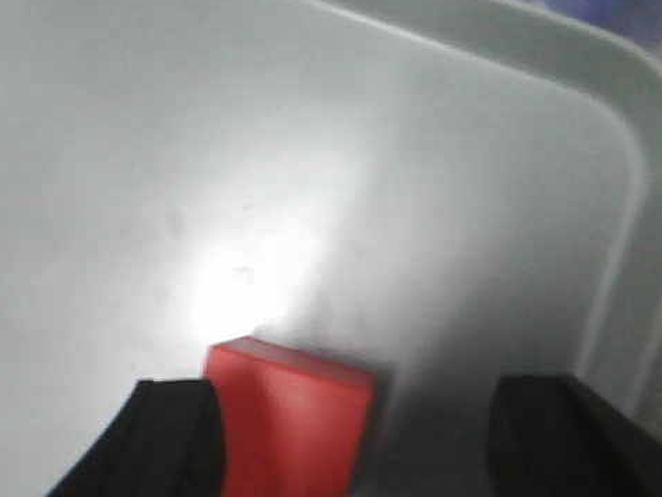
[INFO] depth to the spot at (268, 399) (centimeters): 13.6
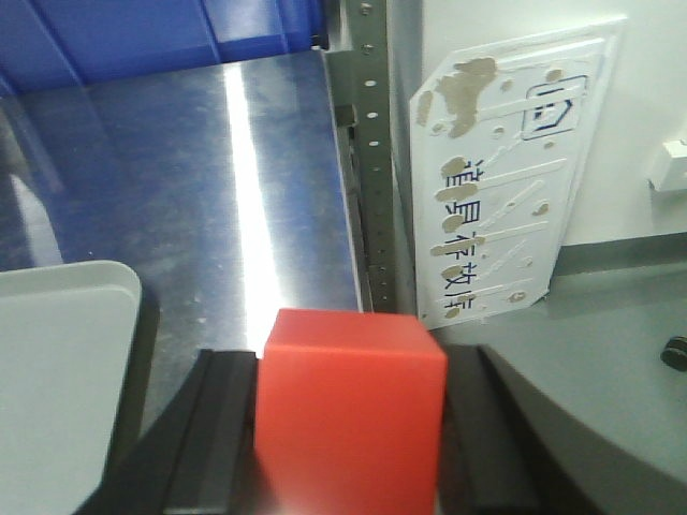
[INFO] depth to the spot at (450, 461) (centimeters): 9.0
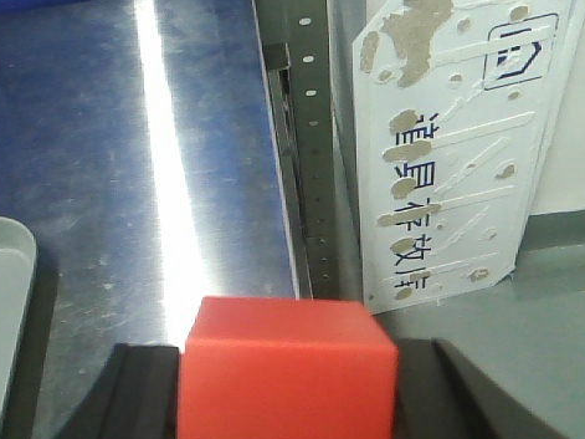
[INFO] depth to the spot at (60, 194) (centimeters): 36.6
